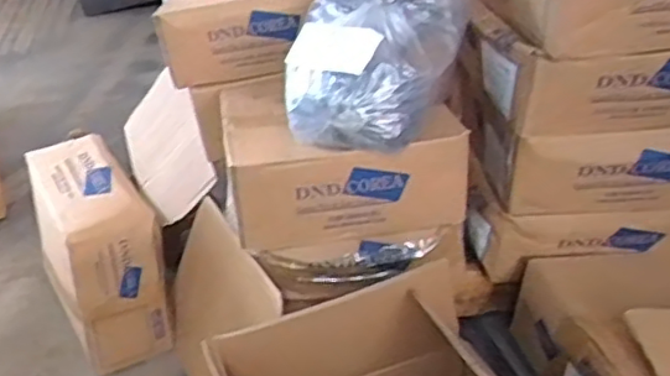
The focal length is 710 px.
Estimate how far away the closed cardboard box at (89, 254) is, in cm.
122.7
